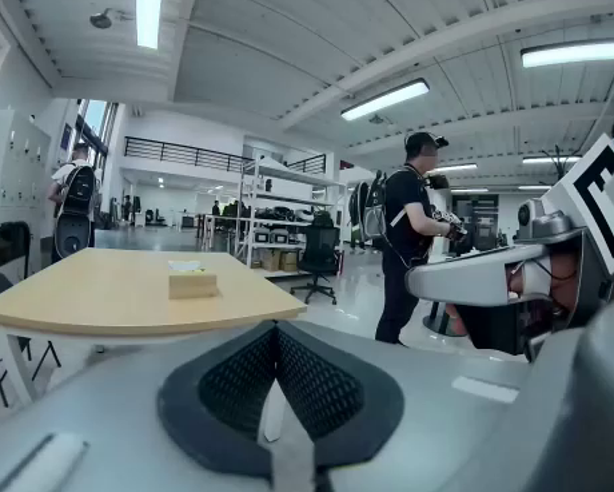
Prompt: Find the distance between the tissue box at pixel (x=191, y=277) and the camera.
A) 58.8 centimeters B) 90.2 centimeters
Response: A) 58.8 centimeters

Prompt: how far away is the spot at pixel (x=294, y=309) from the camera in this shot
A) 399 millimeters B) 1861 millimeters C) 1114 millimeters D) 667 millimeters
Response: D) 667 millimeters

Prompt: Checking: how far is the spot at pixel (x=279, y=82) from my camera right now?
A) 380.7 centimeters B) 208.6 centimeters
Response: B) 208.6 centimeters

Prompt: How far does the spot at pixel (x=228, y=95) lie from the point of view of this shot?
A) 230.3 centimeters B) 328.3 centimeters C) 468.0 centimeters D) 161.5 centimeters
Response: A) 230.3 centimeters

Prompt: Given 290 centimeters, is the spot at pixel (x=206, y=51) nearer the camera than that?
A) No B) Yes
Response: B) Yes

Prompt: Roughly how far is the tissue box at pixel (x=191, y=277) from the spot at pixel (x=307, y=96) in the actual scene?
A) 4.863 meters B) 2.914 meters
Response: B) 2.914 meters

